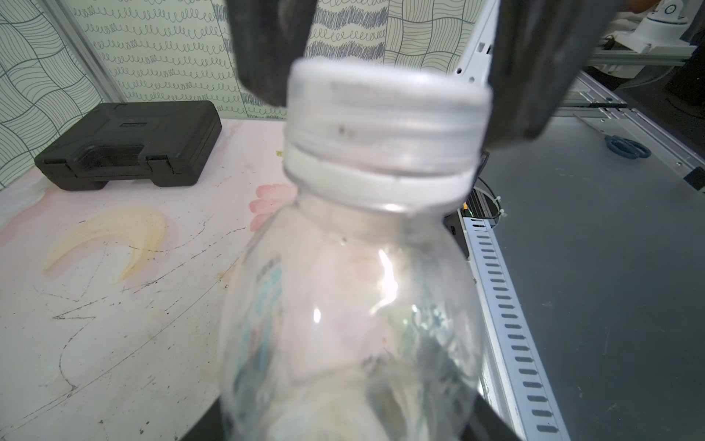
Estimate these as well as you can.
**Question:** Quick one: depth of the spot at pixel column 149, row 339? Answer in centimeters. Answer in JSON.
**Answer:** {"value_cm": 28.7}

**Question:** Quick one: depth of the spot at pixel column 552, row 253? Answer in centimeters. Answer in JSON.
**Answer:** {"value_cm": 35.7}

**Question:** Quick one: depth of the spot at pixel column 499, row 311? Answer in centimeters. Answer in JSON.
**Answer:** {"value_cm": 30.6}

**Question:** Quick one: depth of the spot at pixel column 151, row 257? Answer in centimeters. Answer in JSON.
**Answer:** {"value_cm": 35.5}

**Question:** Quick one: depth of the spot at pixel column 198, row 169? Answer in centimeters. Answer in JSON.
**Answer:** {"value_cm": 45.3}

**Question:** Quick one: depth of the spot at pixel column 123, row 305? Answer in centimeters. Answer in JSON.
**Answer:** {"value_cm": 31.1}

